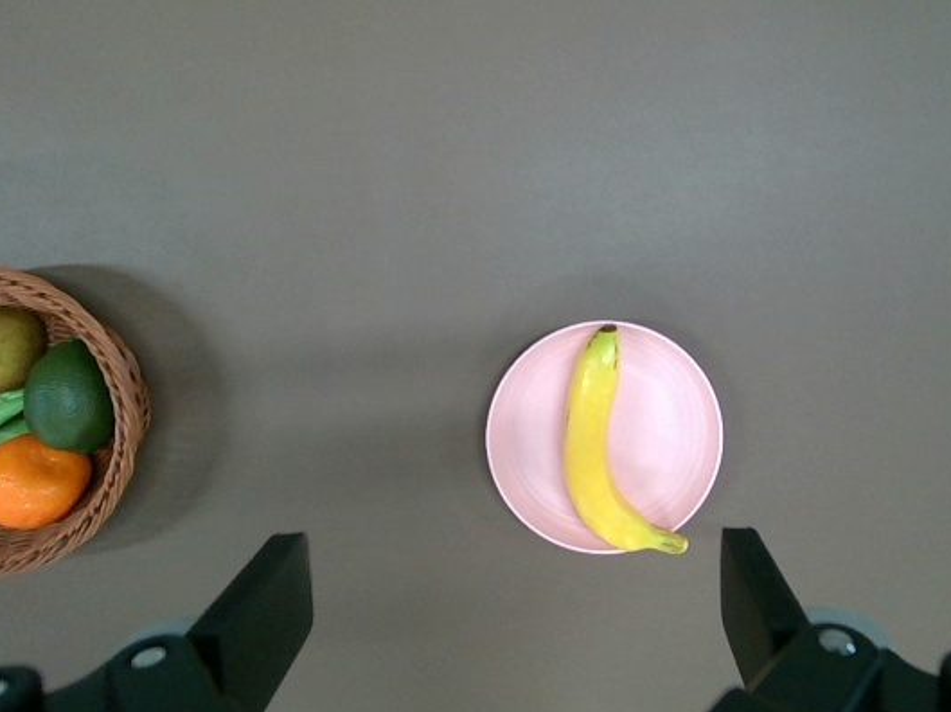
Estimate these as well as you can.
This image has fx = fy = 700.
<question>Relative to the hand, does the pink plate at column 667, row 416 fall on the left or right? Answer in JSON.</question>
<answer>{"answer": "right"}</answer>
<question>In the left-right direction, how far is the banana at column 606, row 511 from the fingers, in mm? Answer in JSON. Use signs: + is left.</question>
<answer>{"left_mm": -51}</answer>
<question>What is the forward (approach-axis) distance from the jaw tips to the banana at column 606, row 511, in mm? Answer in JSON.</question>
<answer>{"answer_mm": 383}</answer>
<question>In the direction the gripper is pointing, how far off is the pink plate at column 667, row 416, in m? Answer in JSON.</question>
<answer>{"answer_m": 0.419}</answer>
